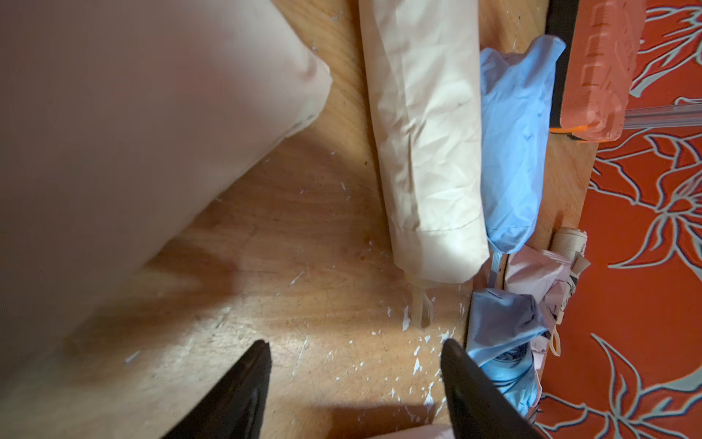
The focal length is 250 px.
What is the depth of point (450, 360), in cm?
8.5
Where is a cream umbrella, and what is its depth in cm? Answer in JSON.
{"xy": [425, 132], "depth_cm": 11.1}
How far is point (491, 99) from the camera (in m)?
0.184
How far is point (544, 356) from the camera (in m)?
0.360
